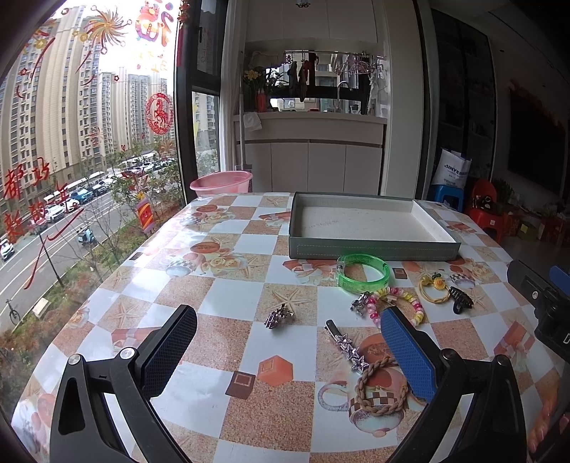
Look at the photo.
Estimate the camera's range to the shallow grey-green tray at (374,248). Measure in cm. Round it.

roughly 30 cm

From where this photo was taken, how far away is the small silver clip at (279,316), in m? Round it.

roughly 0.22 m

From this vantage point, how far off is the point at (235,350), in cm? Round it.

roughly 18 cm

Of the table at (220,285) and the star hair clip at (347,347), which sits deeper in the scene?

the table

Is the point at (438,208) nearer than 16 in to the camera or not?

no

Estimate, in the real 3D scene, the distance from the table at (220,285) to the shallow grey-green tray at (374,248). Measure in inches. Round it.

roughly 8 in

